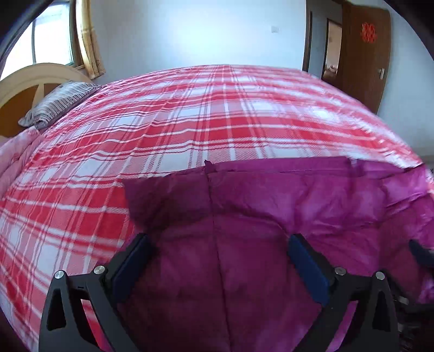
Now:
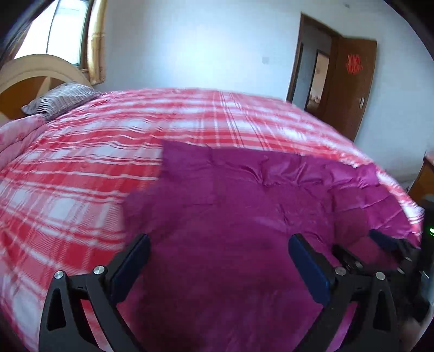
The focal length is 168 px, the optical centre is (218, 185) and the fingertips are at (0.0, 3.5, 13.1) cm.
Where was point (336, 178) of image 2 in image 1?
[392, 198]
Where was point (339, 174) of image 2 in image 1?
[395, 191]
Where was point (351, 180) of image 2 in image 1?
[410, 199]
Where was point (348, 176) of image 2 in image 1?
[404, 192]
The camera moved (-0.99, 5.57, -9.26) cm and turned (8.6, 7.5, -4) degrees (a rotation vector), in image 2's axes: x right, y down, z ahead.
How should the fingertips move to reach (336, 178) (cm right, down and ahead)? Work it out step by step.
In image 1: (392, 198)
Lens distortion: too large to triangulate
Estimated depth ≈ 20.9 cm
Right of the camera ≈ 17.9 cm
Down from the camera ≈ -1.2 cm
Offset = (right, down, depth) − fingertips = (17.9, -1.2, 20.9) − (0.0, 3.5, 13.1) = (17.9, -4.7, 7.8) cm
Would the fingertips close on that exact spot? no
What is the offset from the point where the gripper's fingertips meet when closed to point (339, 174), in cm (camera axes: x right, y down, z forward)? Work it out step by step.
In image 1: (395, 191)
Lens distortion: too large to triangulate
Estimated depth ≈ 21.3 cm
Right of the camera ≈ 19.0 cm
Down from the camera ≈ -1.8 cm
Offset = (right, down, depth) − fingertips = (19.0, -1.8, 21.3) − (0.0, 3.5, 13.1) = (19.0, -5.3, 8.2) cm
Would the fingertips close on that exact spot? no
